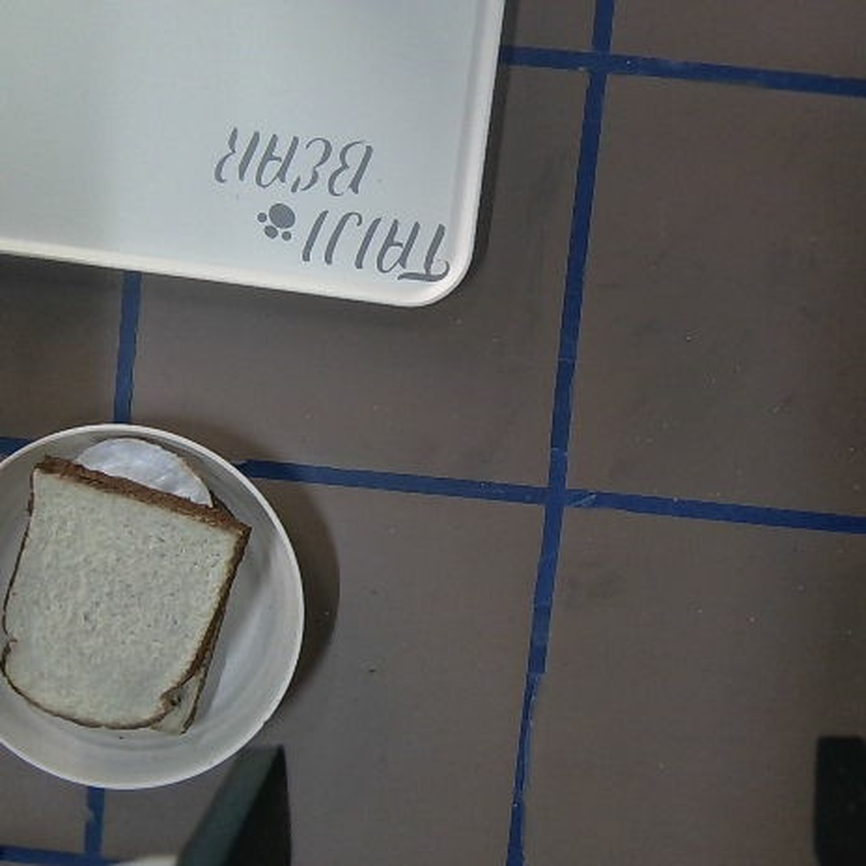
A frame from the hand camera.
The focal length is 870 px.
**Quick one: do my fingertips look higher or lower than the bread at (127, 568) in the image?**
Lower

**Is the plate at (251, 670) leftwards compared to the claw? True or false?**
True

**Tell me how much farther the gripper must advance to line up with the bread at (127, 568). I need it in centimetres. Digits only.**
28.3

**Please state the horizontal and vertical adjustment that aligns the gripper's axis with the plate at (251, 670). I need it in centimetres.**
left by 14.1 and down by 10.2

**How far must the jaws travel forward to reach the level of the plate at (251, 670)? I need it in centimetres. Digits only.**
31.3

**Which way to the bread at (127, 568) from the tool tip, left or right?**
left

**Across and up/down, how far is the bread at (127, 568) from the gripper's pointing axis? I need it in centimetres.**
left by 19.5 and down by 3.6

